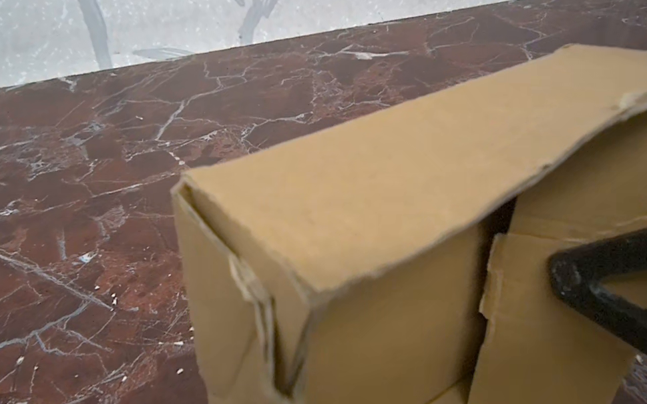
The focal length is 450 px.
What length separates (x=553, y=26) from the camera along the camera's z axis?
59.6 cm

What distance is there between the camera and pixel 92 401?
0.23 metres

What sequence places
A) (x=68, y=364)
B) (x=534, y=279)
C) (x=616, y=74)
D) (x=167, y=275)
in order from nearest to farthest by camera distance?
(x=616, y=74) < (x=534, y=279) < (x=68, y=364) < (x=167, y=275)

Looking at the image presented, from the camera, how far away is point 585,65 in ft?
0.47

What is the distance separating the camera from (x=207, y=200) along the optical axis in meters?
0.08

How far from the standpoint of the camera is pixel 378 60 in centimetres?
54.9

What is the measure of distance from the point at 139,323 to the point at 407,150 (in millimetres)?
227

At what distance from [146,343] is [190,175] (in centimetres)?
20.1

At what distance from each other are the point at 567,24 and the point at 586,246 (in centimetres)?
53.5

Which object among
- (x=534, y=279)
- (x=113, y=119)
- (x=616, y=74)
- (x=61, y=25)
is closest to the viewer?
(x=616, y=74)

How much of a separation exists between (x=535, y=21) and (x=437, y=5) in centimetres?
14.4

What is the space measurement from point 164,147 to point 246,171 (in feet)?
1.17

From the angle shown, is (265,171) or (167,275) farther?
(167,275)

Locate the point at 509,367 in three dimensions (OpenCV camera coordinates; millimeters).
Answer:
(76, 65, 203)

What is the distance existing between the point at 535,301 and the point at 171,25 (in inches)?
22.85

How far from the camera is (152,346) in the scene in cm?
25.4

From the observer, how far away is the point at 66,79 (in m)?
0.56

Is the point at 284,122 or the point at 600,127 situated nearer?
the point at 600,127

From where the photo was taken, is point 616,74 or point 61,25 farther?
point 61,25

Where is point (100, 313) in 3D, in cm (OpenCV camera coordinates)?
(-14.2, 6.5, 27.2)

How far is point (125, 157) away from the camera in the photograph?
407mm

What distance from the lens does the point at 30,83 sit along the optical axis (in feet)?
1.80

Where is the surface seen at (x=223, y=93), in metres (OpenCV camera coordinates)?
(-0.117, -0.116, 0.499)
